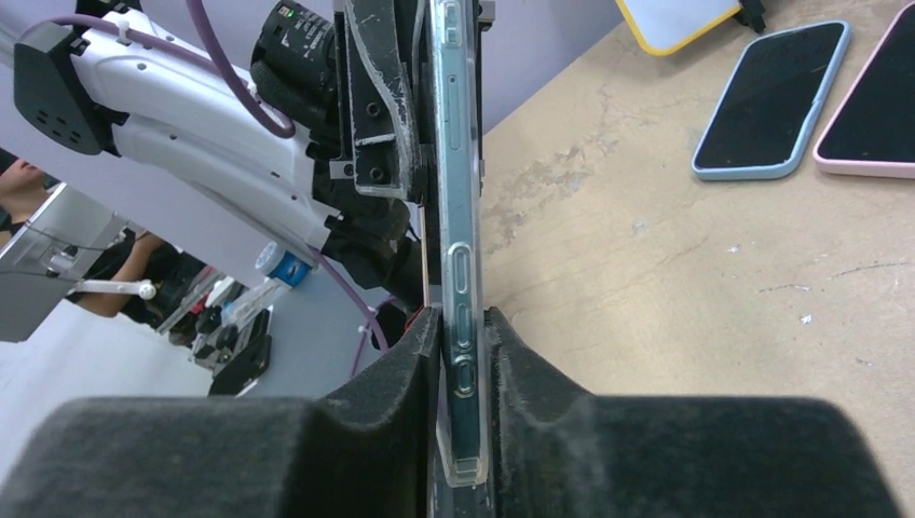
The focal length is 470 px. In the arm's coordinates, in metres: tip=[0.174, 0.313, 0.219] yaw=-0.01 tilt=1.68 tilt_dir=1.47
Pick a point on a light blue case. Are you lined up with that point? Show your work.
Light blue case: pixel (773, 172)
Where the gripper would land if lowered vertically: (705, 502)
Gap right in the image: about 0.127 m
Gap up in the image: about 0.190 m
Image right, in the arm's axes = (cos(yaw), sin(yaw)) = (cos(-0.01), sin(-0.01)) = (1.000, -0.010)
Image up, in the arm's axes = (-sin(yaw), cos(yaw)) = (0.010, 1.000)
Move = gap right * image right + gap up * image up = 0.127 * (1.000, -0.010) + 0.190 * (0.010, 1.000) = (0.129, 0.189) m
New position = tip + move = (0.174, 0.313) + (0.129, 0.189) = (0.303, 0.502) m
Distance to move = sqrt(0.129^2 + 0.189^2) = 0.229 m
Lined up (within 0.02 m)? 0.229 >= 0.02, so no
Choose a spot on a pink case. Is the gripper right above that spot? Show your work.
Pink case: pixel (856, 167)
Where the gripper would land if lowered vertically: (705, 502)
Gap right in the image: about 0.162 m
Gap up in the image: about 0.158 m
Image right, in the arm's axes = (cos(yaw), sin(yaw)) = (cos(-0.01), sin(-0.01)) = (1.000, -0.010)
Image up, in the arm's axes = (-sin(yaw), cos(yaw)) = (0.010, 1.000)
Move = gap right * image right + gap up * image up = 0.162 * (1.000, -0.010) + 0.158 * (0.010, 1.000) = (0.164, 0.156) m
New position = tip + move = (0.174, 0.313) + (0.164, 0.156) = (0.338, 0.469) m
Distance to move = sqrt(0.164^2 + 0.156^2) = 0.226 m
Lined up (within 0.02 m)? 0.226 >= 0.02, so no
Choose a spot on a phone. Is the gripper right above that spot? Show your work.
Phone: pixel (754, 140)
Where the gripper would land if lowered vertically: (705, 502)
Gap right in the image: about 0.131 m
Gap up in the image: about 0.224 m
Image right, in the arm's axes = (cos(yaw), sin(yaw)) = (cos(-0.01), sin(-0.01)) = (1.000, -0.010)
Image up, in the arm's axes = (-sin(yaw), cos(yaw)) = (0.010, 1.000)
Move = gap right * image right + gap up * image up = 0.131 * (1.000, -0.010) + 0.224 * (0.010, 1.000) = (0.133, 0.223) m
New position = tip + move = (0.174, 0.313) + (0.133, 0.223) = (0.307, 0.536) m
Distance to move = sqrt(0.133^2 + 0.223^2) = 0.260 m
Lined up (within 0.02 m)? 0.260 >= 0.02, so no
